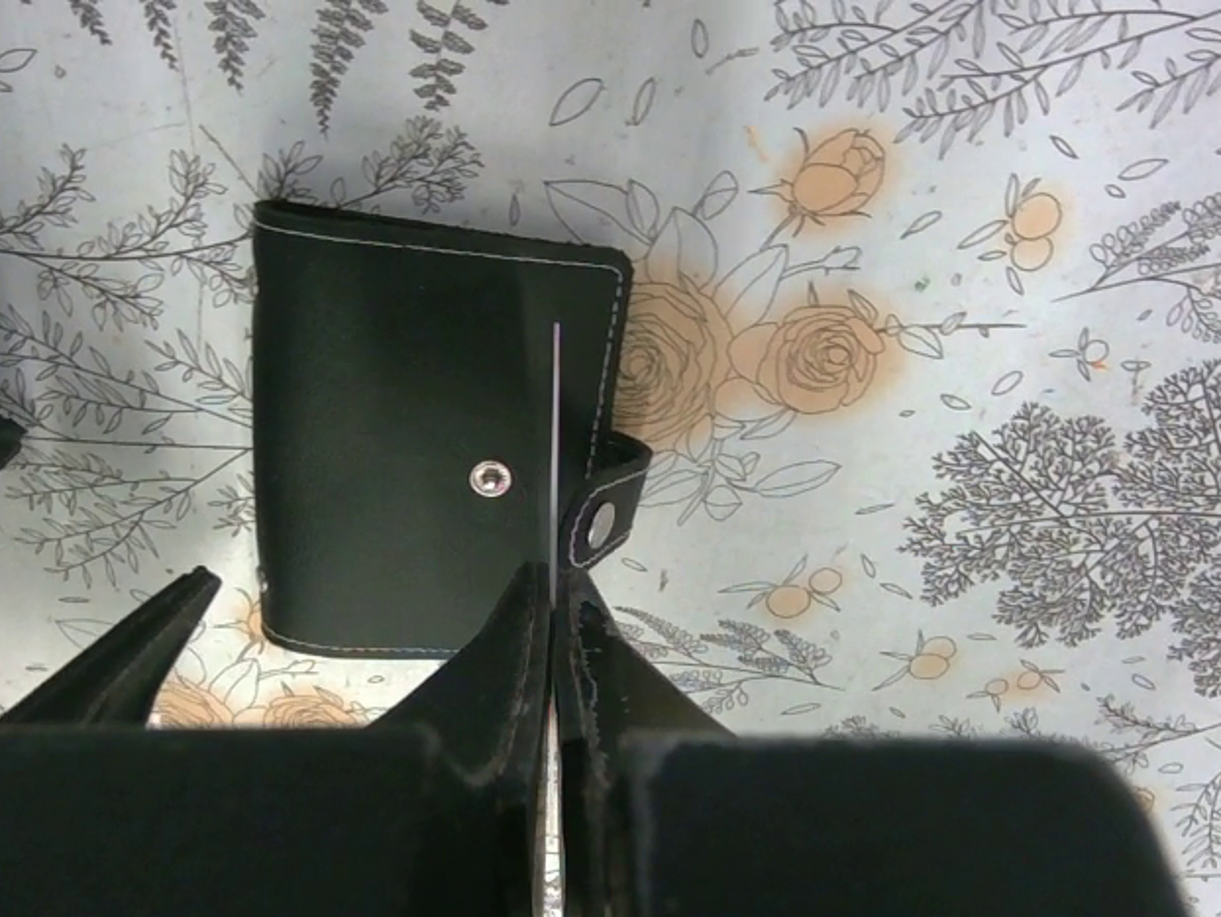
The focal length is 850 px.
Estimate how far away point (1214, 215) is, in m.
0.18
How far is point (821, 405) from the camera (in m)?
0.20
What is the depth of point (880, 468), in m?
0.21
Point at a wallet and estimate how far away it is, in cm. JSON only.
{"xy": [432, 328], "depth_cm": 17.2}
